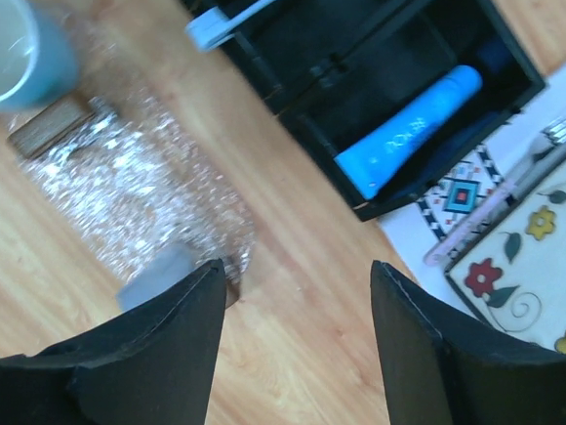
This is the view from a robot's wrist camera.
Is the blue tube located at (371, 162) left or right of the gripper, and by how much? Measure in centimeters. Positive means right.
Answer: +6.6
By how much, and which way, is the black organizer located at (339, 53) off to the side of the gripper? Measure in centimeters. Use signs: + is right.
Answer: +3.4
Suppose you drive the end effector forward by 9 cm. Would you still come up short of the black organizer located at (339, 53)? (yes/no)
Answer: yes
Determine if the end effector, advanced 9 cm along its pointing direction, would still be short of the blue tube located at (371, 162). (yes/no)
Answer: yes
